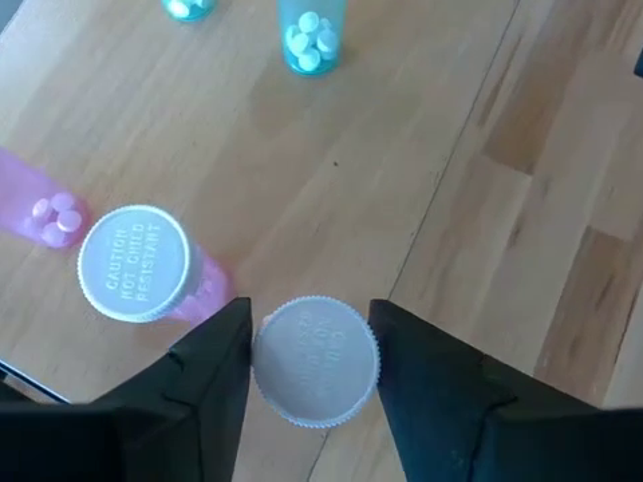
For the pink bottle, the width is 2.6 centimeters.
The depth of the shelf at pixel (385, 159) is 16.3 centimeters.
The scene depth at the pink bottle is 9.0 centimeters.
